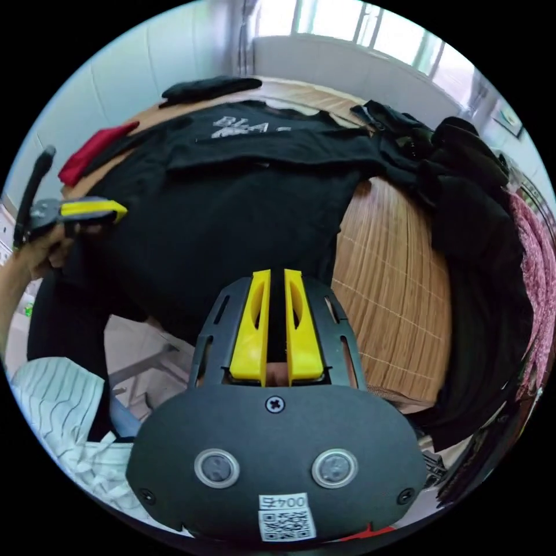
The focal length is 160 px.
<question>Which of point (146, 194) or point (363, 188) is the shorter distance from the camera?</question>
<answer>point (146, 194)</answer>
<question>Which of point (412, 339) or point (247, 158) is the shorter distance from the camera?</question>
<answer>point (412, 339)</answer>
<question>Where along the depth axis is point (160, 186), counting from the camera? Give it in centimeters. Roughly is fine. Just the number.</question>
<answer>23</answer>
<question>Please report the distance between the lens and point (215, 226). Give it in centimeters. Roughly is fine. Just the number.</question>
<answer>21</answer>
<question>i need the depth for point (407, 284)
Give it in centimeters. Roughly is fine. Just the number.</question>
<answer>23</answer>
